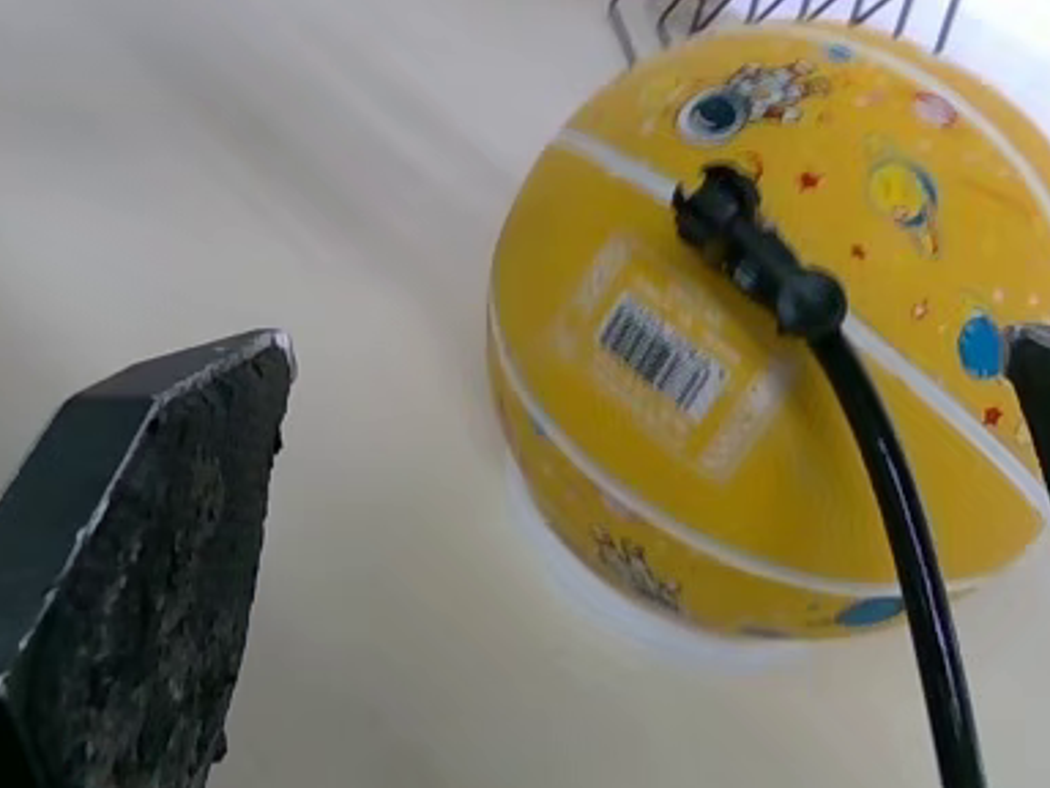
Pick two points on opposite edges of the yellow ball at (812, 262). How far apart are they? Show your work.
Actual span ≈ 15.4 cm
Edges: (685, 618), (892, 41)
Span in the image = √((892 - 685)² + (618 - 41)²) = 613 px
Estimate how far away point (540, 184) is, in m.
0.29
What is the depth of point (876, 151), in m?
0.24
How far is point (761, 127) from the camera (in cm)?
24.8
